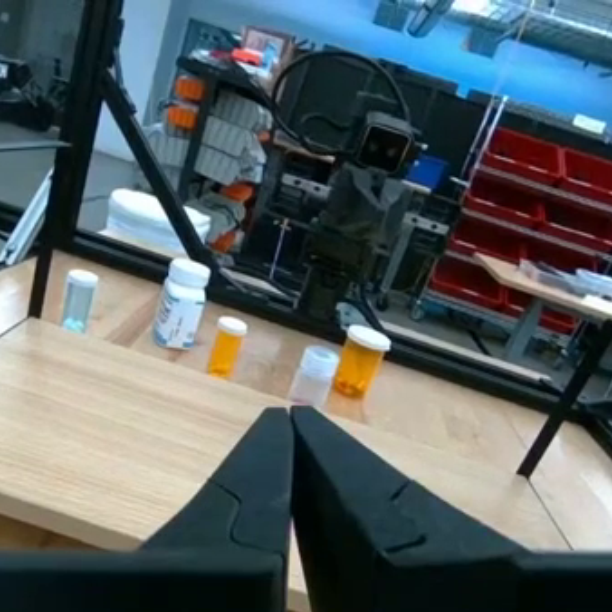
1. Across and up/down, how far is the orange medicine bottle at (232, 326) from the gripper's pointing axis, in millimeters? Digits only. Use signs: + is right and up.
(-9, -126)
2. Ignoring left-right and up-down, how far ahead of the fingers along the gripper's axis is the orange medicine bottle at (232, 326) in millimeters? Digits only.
395
